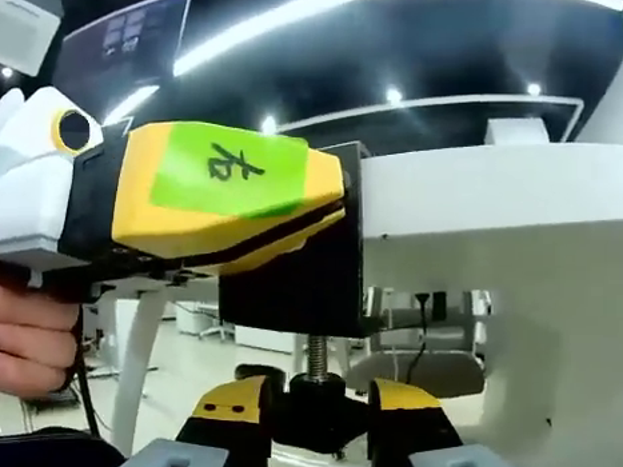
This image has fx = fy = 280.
Q: Depth reading at the dark knob located at (316, 394)? Give it in cm.
A: 9 centimetres
Q: In the actual world, the threaded screw located at (316, 354) is how far from point (234, 175)? Give it in cm.
A: 7 centimetres
Q: Using depth, how far is point (474, 47) from the dark knob located at (316, 394)? Give it in cm.
A: 314 centimetres
Q: which one is more distant the threaded screw located at (316, 354) or the white desk located at (523, 191)
A: the threaded screw
